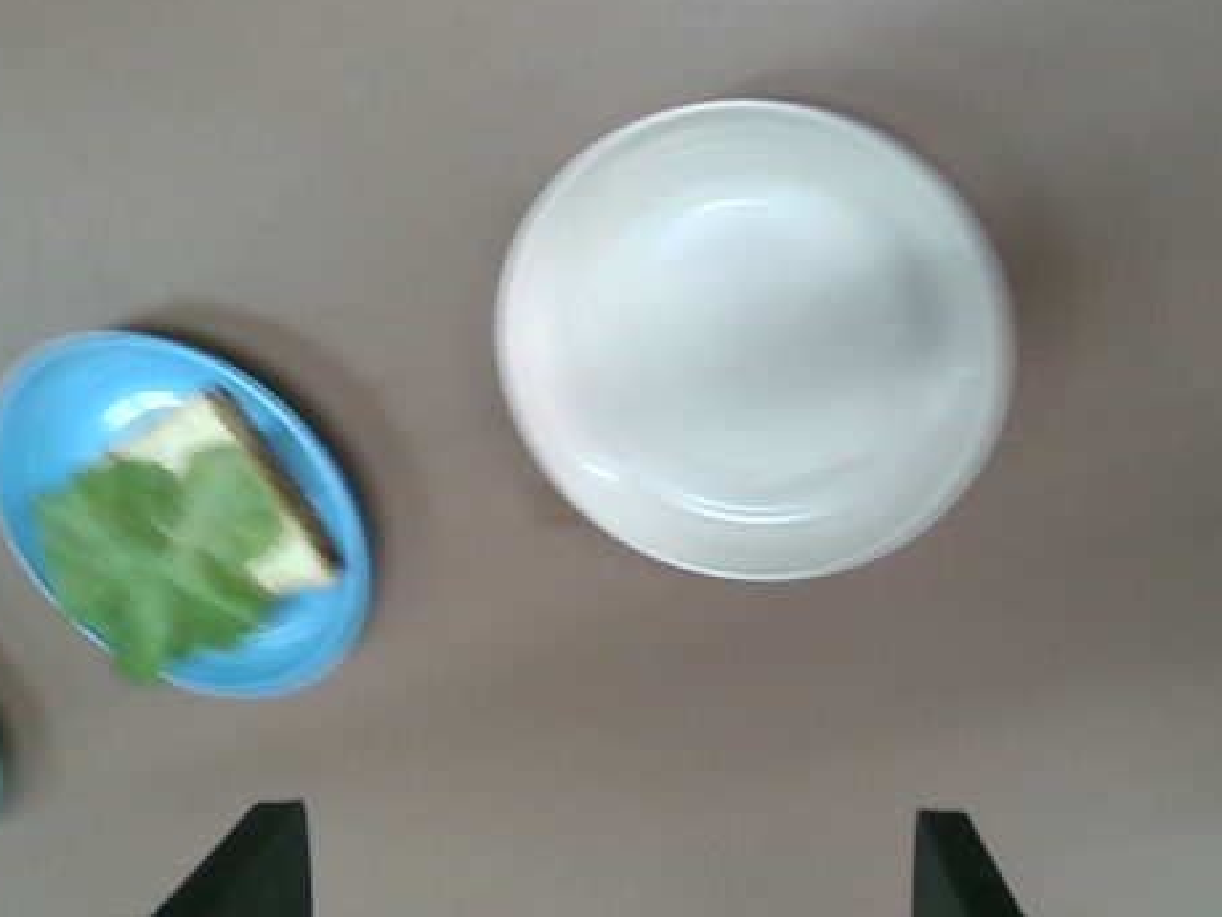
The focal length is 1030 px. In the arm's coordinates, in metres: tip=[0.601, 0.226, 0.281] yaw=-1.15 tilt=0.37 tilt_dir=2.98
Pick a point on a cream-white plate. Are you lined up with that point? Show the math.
Cream-white plate: pixel (755, 320)
Spot straight below the gripper: (797, 323)
Error right in the picture ≈ -0.017 m
Error up in the picture ≈ 0.001 m
Picture right, in the arm's axes = (cos(yaw), sin(yaw)) = (cos(-1.15), sin(-1.15)) = (0.408, -0.913)
Picture up, in the arm's axes = (-sin(yaw), cos(yaw)) = (0.913, 0.408)
Move = error right * picture right + error up * picture up = -0.017 * (0.408, -0.913) + 0.001 * (0.913, 0.408) = (-0.006, 0.016) m
New position = tip + move = (0.601, 0.226) + (-0.006, 0.016) = (0.595, 0.242) m
Distance to move = sqrt((-0.006)^2 + 0.016^2) = 0.017 m
Lined up (within 0.02 m)? 0.017 < 0.02, so yes
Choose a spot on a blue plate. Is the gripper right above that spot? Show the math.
Blue plate: pixel (88, 386)
Spot straight below the gripper: (797, 323)
Error right in the picture ≈ -0.334 m
Error up in the picture ≈ -0.042 m
Picture right, in the arm's axes = (cos(yaw), sin(yaw)) = (cos(-1.15), sin(-1.15)) = (0.408, -0.913)
Picture up, in the arm's axes = (-sin(yaw), cos(yaw)) = (0.913, 0.408)
Move = error right * picture right + error up * picture up = -0.334 * (0.408, -0.913) + (-0.042) * (0.913, 0.408) = (-0.175, 0.288) m
New position = tip + move = (0.601, 0.226) + (-0.175, 0.288) = (0.426, 0.514) m
Distance to move = sqrt((-0.175)^2 + 0.288^2) = 0.337 m
Lined up (within 0.02 m)? 0.337 >= 0.02, so no
